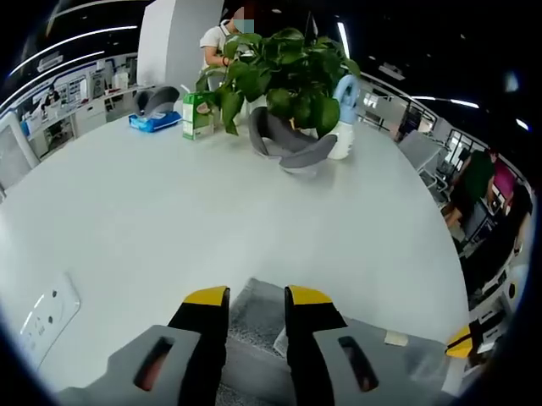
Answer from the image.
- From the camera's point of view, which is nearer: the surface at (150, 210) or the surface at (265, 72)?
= surface at (150, 210)
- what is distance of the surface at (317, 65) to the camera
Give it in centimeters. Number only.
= 24.1
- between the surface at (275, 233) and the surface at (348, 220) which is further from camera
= surface at (348, 220)
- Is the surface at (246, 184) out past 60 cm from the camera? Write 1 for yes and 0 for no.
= 0
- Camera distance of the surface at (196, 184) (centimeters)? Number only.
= 24.5
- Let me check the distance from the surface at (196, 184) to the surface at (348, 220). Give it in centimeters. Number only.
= 22.8
